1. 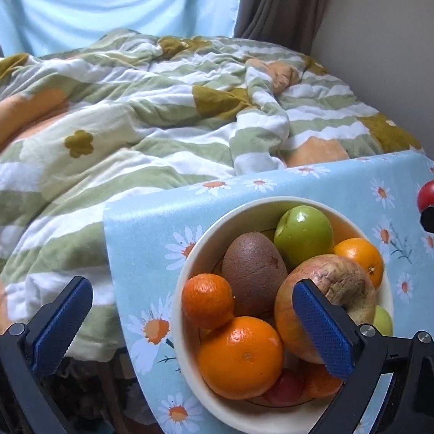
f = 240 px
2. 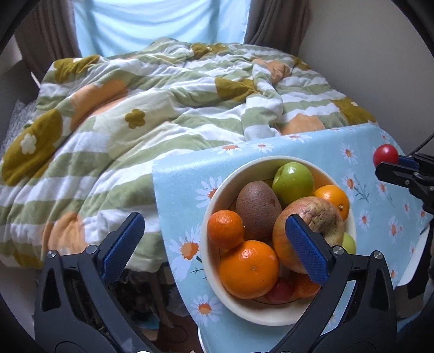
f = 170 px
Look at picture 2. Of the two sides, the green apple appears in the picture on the right.
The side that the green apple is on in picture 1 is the right.
